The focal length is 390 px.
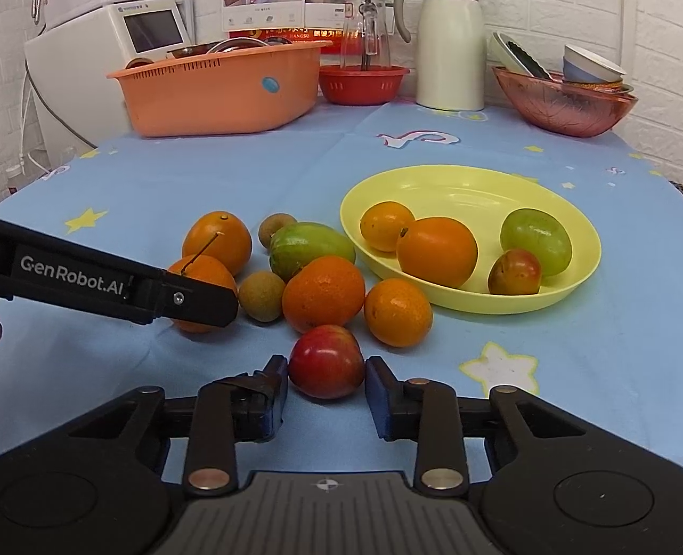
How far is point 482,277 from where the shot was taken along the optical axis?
0.227 m

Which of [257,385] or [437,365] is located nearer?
[257,385]

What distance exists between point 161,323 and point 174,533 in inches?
6.86

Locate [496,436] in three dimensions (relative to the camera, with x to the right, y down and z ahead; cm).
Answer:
(3.4, 3.5, 7.7)

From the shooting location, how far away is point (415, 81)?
708 millimetres

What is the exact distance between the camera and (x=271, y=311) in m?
0.196

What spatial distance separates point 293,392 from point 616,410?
0.490ft

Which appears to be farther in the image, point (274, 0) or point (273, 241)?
point (274, 0)

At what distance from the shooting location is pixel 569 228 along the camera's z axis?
259 millimetres

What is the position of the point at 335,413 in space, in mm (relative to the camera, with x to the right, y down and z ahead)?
(-2, 55, 155)

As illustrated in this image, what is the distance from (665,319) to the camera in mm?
188

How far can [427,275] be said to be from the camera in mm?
197

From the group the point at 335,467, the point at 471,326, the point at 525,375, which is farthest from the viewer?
the point at 471,326

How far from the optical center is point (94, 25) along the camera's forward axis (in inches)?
23.34

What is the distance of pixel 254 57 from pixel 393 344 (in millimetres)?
406

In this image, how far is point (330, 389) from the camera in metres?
0.138

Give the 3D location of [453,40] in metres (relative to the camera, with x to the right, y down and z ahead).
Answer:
(0.193, -0.398, 0.567)

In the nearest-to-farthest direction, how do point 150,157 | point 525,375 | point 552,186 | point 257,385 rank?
point 257,385, point 525,375, point 552,186, point 150,157

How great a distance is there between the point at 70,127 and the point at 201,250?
2.948 ft

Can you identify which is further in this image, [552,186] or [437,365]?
[552,186]

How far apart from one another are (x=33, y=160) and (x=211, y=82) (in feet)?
2.554

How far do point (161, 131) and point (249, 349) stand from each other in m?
0.479

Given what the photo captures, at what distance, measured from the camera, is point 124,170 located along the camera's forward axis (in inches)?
16.75
